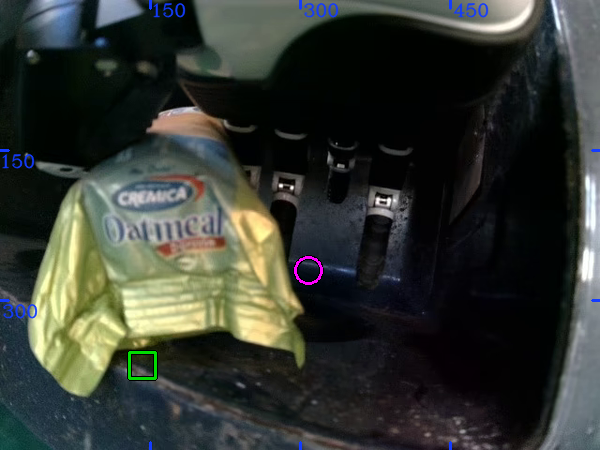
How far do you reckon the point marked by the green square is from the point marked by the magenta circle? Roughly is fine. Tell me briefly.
Around 299 mm, point to point.
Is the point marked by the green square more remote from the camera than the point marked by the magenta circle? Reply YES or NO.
NO
